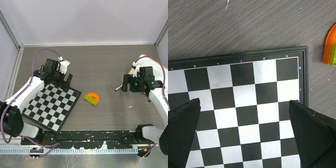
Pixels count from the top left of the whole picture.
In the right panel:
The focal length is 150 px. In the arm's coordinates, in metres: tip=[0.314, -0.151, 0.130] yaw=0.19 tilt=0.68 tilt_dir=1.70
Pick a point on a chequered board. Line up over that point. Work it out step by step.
Chequered board: at (238, 87)
Going straight down, the gripper lands at: (242, 85)
Gap right in the picture ≈ -0.006 m
Gap up in the picture ≈ -0.004 m
Picture right, in the arm's axes = (cos(yaw), sin(yaw)) = (cos(0.19), sin(0.19)) = (0.982, 0.189)
Picture up, in the arm's axes = (-sin(yaw), cos(yaw)) = (-0.189, 0.982)
Move = gap right · picture right + gap up · picture up = -0.006 · (0.982, 0.189) + (-0.004) · (-0.189, 0.982) = (-0.005, -0.005) m
Target = tip + move = (0.314, -0.151) + (-0.005, -0.005) = (0.309, -0.156) m
Length of the move = √((-0.005)² + (-0.005)²) = 0.007 m
Lined up before moving (within 0.02 m)? 0.007 < 0.02, so yes
